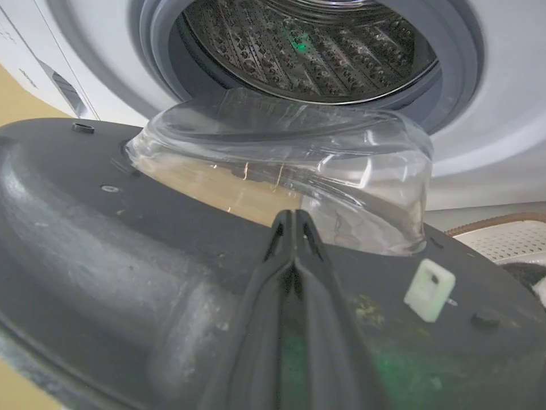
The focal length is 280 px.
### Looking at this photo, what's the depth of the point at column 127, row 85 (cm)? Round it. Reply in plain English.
The depth is 35cm.

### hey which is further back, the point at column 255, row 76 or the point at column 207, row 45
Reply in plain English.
The point at column 255, row 76, by depth.

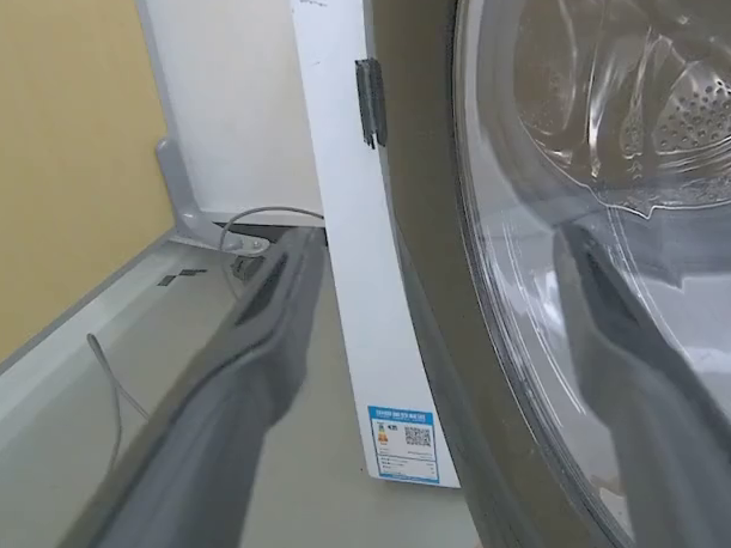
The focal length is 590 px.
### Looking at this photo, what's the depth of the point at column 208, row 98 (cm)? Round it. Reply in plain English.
The depth is 107cm.

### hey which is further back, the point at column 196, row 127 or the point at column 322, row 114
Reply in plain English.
The point at column 196, row 127, by depth.

